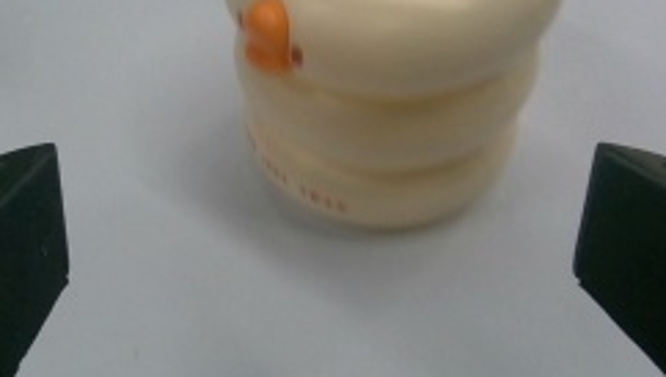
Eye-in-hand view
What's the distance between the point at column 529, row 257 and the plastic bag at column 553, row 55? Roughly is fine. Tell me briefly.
I can't spot any plastic bag.

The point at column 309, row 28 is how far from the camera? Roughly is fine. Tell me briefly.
Somewhere near 16 cm.

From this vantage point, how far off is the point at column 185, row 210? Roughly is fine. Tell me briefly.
Maybe 23 cm.

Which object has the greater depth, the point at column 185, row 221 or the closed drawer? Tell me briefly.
I'd need a view that shows the closed drawer, and this one doesn't.

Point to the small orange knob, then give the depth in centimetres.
column 268, row 34, 16 cm

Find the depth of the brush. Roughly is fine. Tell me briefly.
I don't see a brush.

